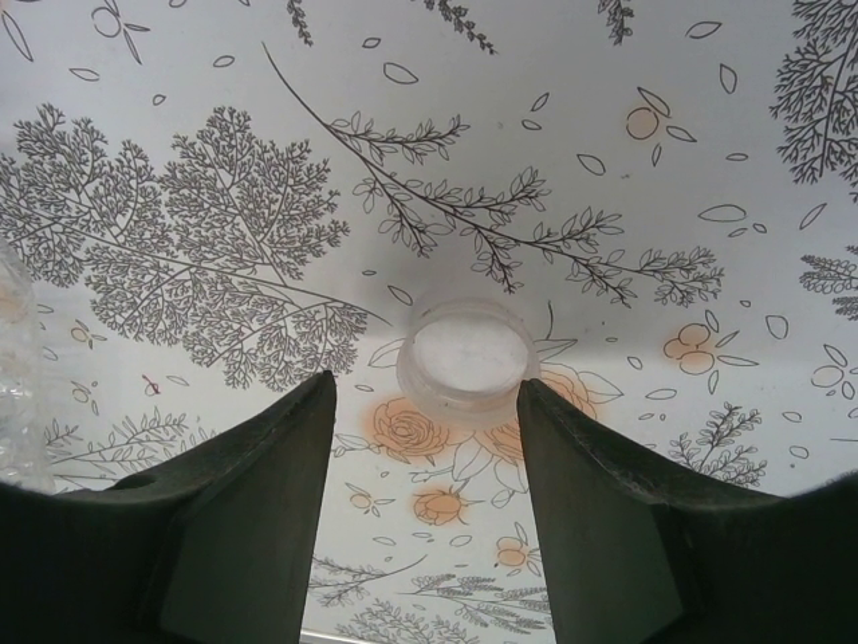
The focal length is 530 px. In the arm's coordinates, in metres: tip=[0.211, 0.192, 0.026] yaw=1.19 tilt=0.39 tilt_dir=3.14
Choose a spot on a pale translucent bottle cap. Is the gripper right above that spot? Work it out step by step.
Pale translucent bottle cap: pixel (465, 354)
Spot straight below the gripper: (434, 355)
Error right in the picture ≈ 0.009 m
Error up in the picture ≈ 0.001 m
Picture right, in the arm's axes = (cos(yaw), sin(yaw)) = (cos(1.19), sin(1.19)) = (0.372, 0.928)
Picture up, in the arm's axes = (-sin(yaw), cos(yaw)) = (-0.928, 0.372)
Move = error right × picture right + error up × picture up = 0.009 × (0.372, 0.928) + 0.001 × (-0.928, 0.372) = (0.002, 0.009) m
Target = tip + move = (0.211, 0.192) + (0.002, 0.009) = (0.213, 0.201) m
Distance to move = √(0.002² + 0.009²) = 0.009 m
Lined up (within 0.02 m)? 0.009 < 0.02, so yes
